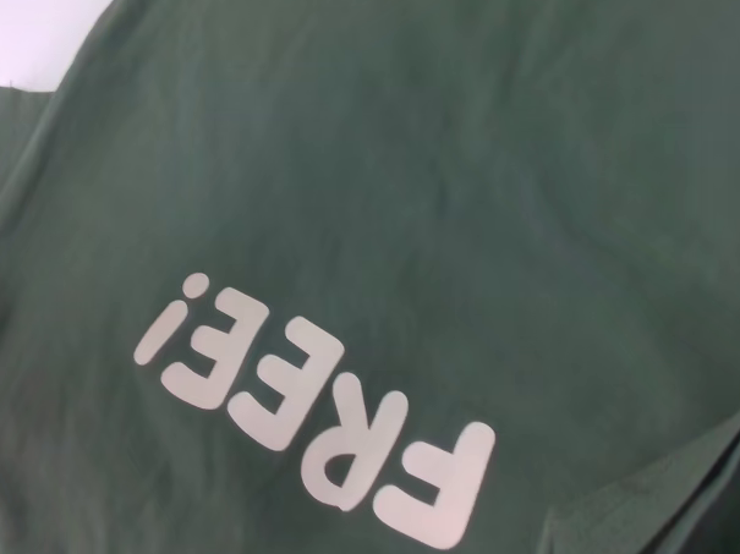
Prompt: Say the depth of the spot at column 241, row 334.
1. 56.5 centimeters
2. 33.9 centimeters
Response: 2. 33.9 centimeters

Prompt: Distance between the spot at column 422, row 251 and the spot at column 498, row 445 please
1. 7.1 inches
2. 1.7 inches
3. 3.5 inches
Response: 3. 3.5 inches

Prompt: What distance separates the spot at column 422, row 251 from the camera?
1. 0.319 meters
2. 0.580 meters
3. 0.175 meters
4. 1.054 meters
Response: 1. 0.319 meters

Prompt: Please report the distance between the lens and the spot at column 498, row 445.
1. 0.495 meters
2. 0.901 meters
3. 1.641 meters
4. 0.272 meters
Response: 4. 0.272 meters

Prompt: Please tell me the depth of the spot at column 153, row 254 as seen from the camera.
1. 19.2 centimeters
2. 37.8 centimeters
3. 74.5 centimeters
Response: 2. 37.8 centimeters

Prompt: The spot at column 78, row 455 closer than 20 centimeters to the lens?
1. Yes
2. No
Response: 2. No

